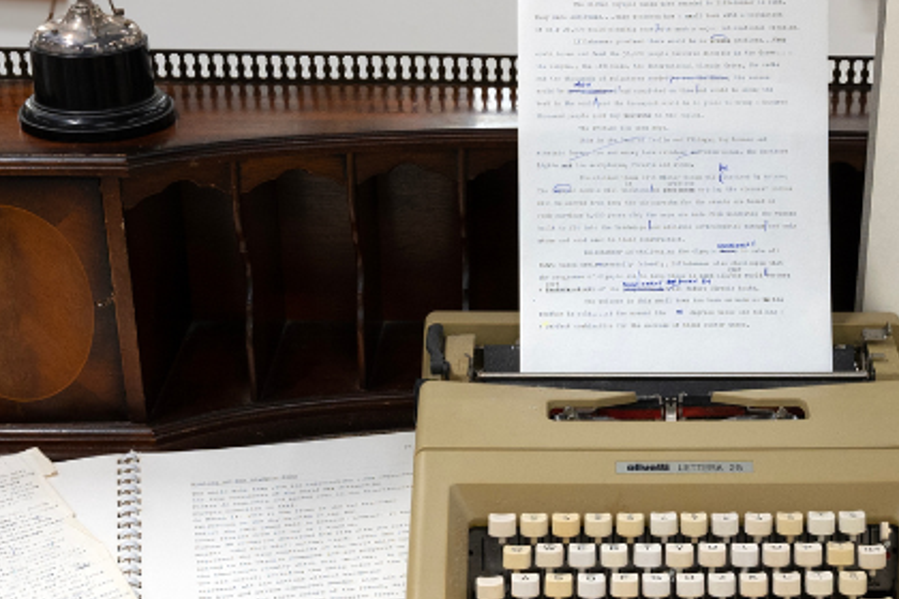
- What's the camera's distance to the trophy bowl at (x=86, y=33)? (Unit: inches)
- 55.4 inches
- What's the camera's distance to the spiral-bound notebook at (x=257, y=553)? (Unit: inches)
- 52.8 inches
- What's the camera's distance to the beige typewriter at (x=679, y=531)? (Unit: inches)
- 50.8 inches
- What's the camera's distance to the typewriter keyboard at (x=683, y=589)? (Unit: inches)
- 49.8 inches
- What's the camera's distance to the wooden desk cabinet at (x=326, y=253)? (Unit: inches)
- 62.4 inches
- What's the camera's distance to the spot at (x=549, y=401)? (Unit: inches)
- 52.9 inches
